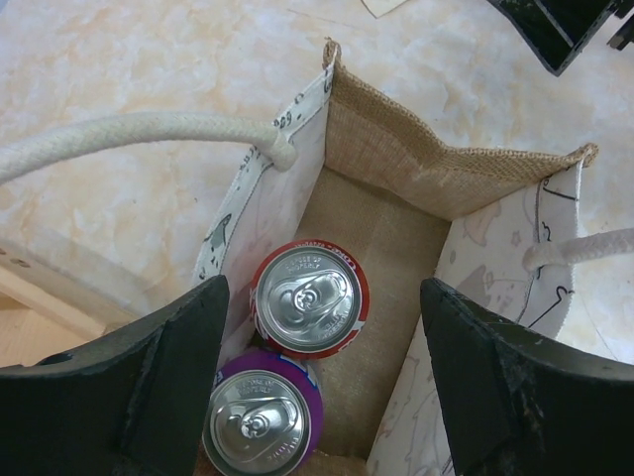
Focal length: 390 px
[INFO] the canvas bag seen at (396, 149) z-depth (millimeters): 204
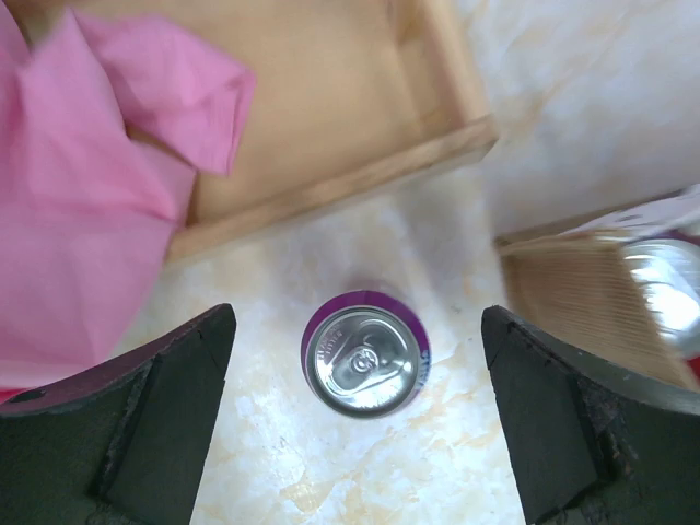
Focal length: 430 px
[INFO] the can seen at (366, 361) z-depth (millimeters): 197
